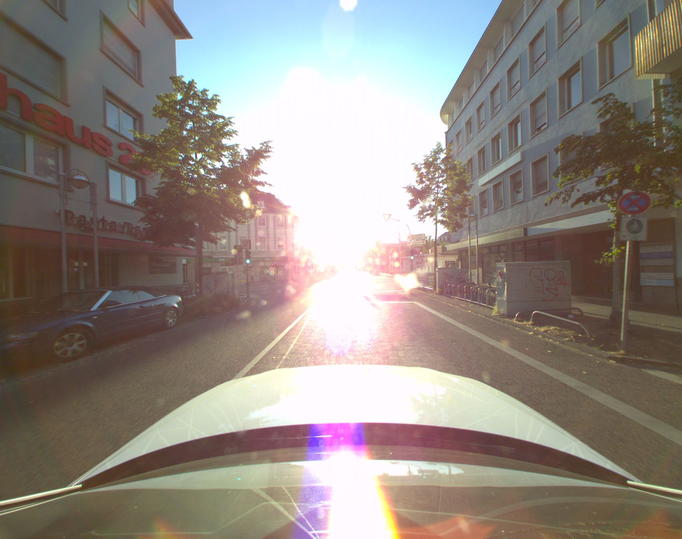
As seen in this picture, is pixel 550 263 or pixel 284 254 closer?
pixel 550 263

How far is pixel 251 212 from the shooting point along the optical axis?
36.1 feet

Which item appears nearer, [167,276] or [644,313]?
[644,313]

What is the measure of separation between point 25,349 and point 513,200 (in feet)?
64.1

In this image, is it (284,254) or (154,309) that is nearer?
(154,309)

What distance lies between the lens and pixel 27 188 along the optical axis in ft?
26.4

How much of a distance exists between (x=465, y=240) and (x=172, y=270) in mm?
18491

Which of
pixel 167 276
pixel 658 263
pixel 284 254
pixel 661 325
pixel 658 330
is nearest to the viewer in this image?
pixel 658 330

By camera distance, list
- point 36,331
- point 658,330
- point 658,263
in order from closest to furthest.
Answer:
point 36,331 → point 658,330 → point 658,263

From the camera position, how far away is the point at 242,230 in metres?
40.0

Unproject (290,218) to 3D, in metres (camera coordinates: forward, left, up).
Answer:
(42.95, 9.26, 8.21)

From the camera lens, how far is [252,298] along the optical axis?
49.1 feet

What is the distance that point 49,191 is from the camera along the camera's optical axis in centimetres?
866

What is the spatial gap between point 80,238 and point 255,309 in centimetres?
635

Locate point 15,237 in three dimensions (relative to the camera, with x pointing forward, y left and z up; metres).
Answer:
(6.65, 8.60, 0.78)

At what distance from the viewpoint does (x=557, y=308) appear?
7299 millimetres

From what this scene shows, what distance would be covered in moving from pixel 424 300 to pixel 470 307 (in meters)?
2.97

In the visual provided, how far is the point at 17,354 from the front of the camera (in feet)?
14.3

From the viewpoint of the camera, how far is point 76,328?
16.6ft

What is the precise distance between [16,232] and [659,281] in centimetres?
1909

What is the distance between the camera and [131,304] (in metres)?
6.38

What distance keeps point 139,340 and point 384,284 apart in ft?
68.7

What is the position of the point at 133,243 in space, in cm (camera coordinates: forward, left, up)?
(1130, 939, 106)
